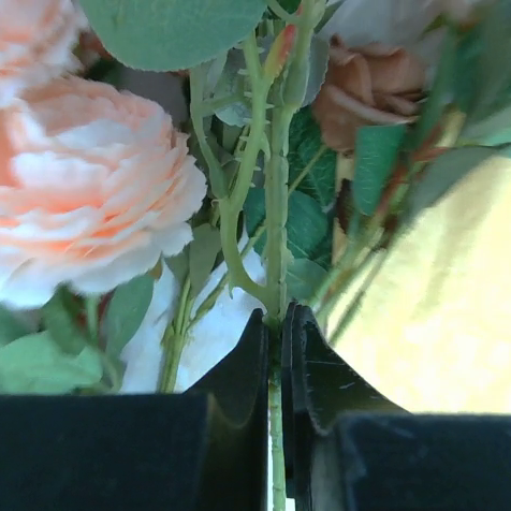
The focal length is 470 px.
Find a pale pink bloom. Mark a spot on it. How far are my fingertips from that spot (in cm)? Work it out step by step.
Where the fingertips would meet: at (284, 318), depth ≈ 14.9 cm
Pale pink bloom: at (76, 193), depth ≈ 12.1 cm
Ahead = object depth - fingertip depth = 12.1 - 14.9 = -2.8 cm
Right of the fingertips ≈ -5.5 cm
Down from the fingertips ≈ -3.6 cm
Distance = sqrt(ahead^2 + right^2 + down^2) = sqrt((-2.8)^2 + (-5.5)^2 + (-3.6)^2) = 7.1 cm
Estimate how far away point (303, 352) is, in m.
0.103
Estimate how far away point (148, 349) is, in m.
0.206
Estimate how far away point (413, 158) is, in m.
0.162
